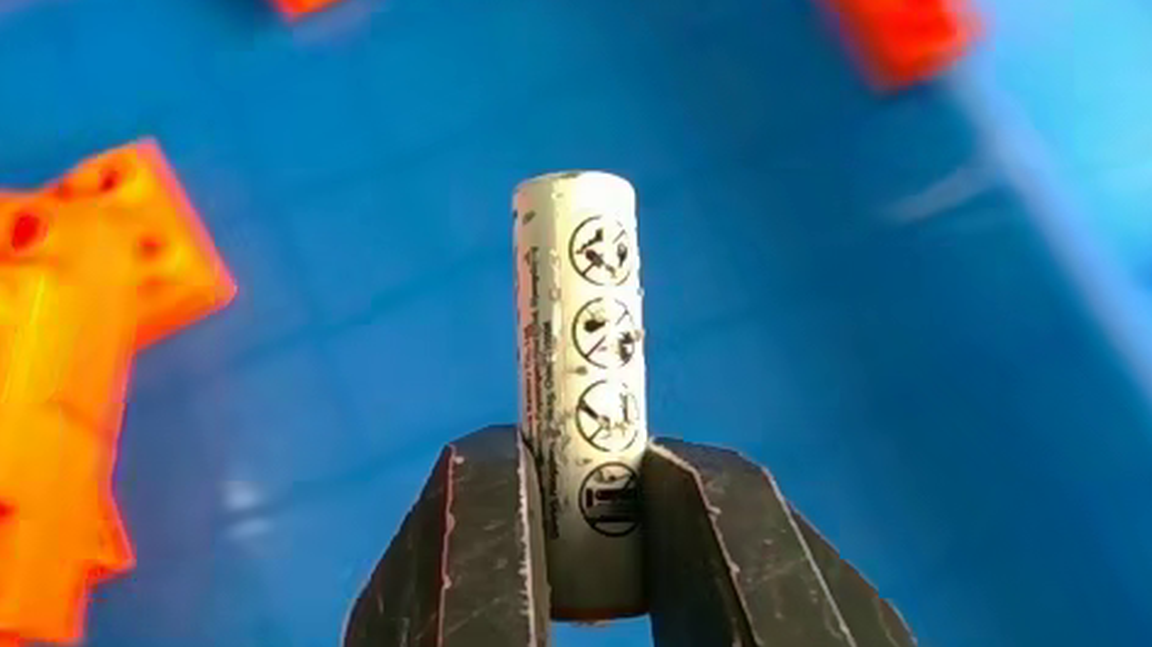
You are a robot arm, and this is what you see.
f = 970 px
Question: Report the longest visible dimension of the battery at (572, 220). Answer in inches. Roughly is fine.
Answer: 2 in

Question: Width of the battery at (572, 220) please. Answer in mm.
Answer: 14 mm

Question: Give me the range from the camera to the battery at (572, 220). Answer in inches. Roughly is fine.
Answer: 4 in

